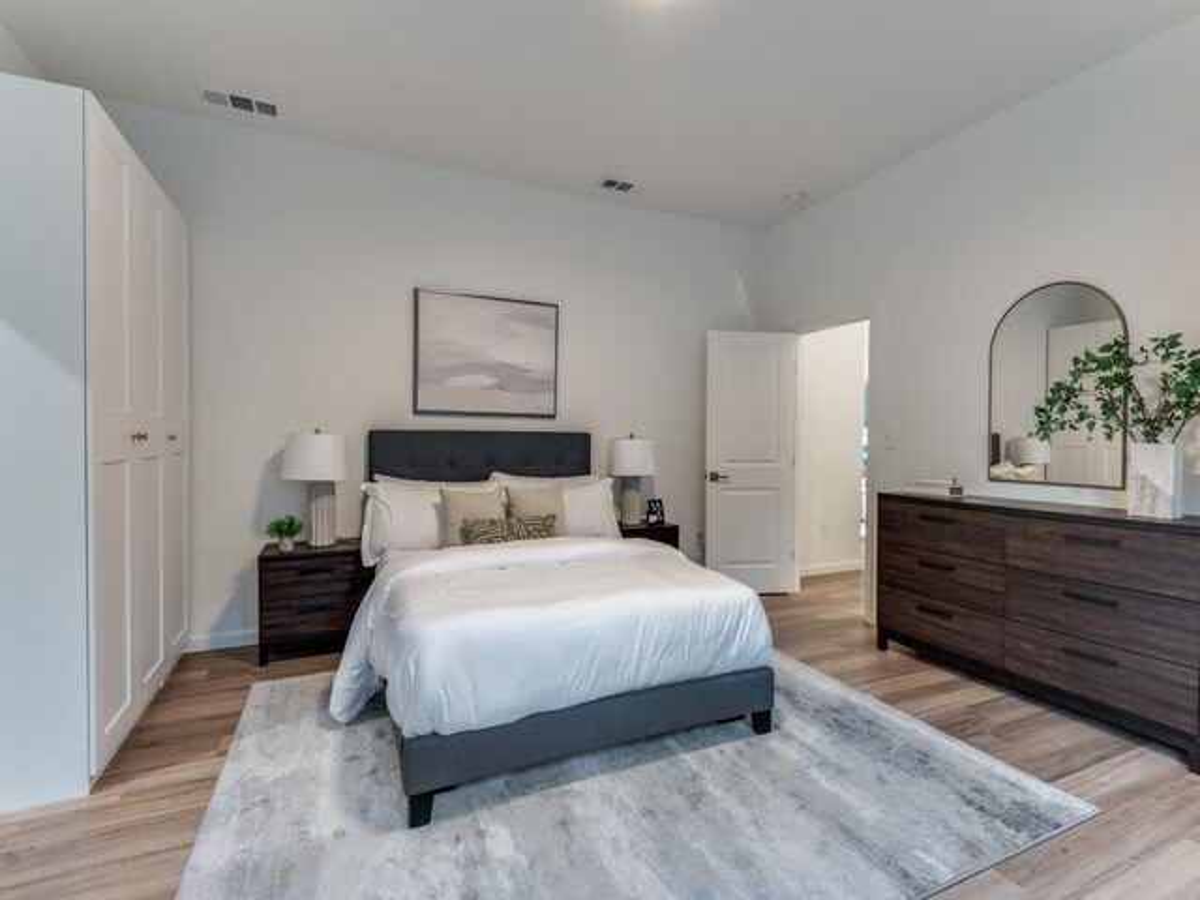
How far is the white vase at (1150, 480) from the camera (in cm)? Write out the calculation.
Edges: (1155, 443), (1155, 519)
True size ≈ 32.7 cm
Apparent size = 519 − 443 = 76 px
Focal length ≈ 600 px
Depth = focal length × true size ÷ apparent size = 600 × 32.7 ÷ 76 = 258.2 cm
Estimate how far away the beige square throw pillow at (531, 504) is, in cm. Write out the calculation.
Edges: (507, 507), (564, 507)
True size ≈ 35.1 cm
Apparent size = 564 − 507 = 57 px
Depth = focal length × true size ÷ apparent size = 600 × 35.1 ÷ 57 = 369.5 cm
